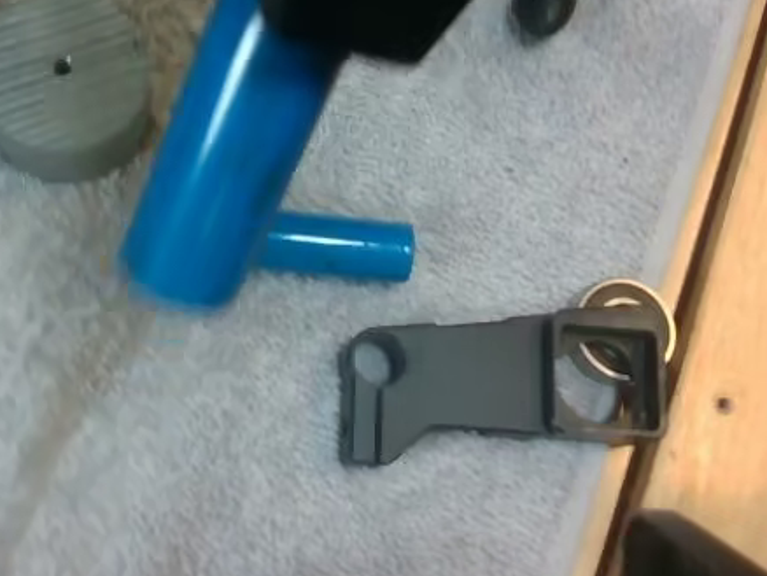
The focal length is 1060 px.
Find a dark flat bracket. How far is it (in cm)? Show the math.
Pixel: (498, 380)
Opposite edges: (342, 398), (665, 371)
Size in pixels = √((665 − 342)² + (398 − 371)²) = 324 px
True size ≈ 9.2 cm
Distance from the camera = focal length × true size / size in pixels = 1060 × 9.2 / 324 = 30.1 cm
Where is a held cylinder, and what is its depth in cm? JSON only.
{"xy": [225, 133], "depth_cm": 13.4}
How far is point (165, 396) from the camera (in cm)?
30.6
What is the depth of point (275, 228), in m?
0.309
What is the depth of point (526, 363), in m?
0.307
